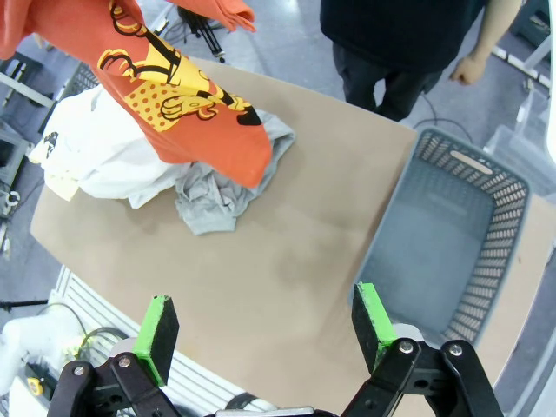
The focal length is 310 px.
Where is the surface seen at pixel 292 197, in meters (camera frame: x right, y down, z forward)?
(0.026, -0.036, 0.585)

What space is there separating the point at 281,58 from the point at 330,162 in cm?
126.6

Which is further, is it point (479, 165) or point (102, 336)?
point (102, 336)

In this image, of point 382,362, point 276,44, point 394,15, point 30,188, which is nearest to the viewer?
point 382,362

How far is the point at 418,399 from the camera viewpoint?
0.494 meters

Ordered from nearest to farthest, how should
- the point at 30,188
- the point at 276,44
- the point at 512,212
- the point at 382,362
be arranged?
1. the point at 382,362
2. the point at 512,212
3. the point at 276,44
4. the point at 30,188

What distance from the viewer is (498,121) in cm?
135.9

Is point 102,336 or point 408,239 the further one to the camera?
point 102,336

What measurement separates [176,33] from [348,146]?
1.767 metres

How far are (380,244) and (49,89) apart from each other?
2.694 m

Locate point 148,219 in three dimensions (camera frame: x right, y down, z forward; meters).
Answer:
(-0.273, 0.004, 0.632)

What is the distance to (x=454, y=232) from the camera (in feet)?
1.719

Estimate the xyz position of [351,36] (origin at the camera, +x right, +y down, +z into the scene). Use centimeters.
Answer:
(17.5, -43.5, 66.1)

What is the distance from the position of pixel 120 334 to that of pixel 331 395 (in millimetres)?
580

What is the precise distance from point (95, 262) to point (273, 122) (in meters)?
0.505

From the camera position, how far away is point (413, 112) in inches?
56.85

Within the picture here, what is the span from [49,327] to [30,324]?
0.207 ft

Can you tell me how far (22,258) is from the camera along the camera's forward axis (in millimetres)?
1756

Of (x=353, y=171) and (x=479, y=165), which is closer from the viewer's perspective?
(x=479, y=165)

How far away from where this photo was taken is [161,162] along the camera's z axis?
0.544 metres

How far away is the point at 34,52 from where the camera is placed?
208.4 cm

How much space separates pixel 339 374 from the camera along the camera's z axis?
528 mm

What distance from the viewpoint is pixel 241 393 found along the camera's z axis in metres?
0.689
